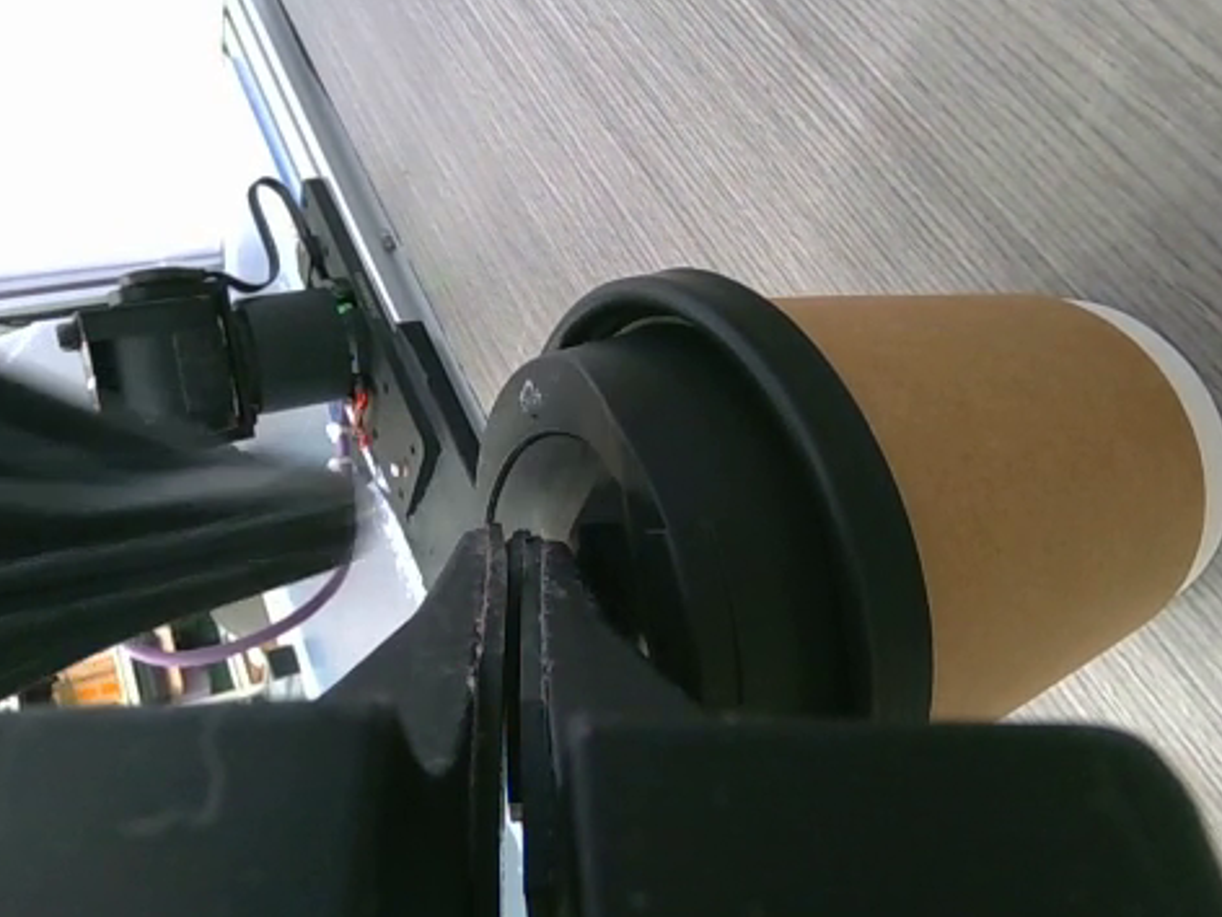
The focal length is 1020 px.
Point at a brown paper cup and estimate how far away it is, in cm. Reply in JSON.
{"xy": [1052, 441], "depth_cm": 13.7}
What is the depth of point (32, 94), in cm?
70.1
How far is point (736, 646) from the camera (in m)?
0.110
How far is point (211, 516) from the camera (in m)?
0.152
